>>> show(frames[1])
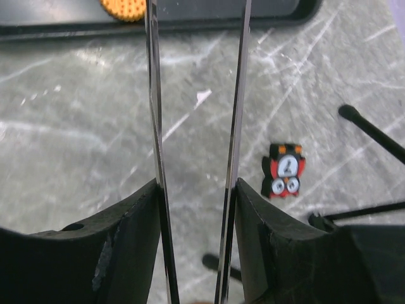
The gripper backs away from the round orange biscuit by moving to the right.
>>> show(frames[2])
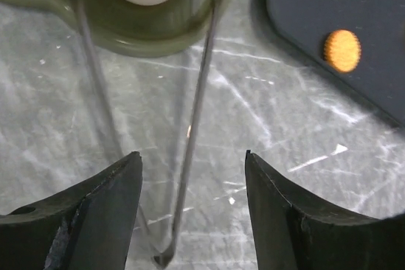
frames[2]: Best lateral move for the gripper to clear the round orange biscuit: left.
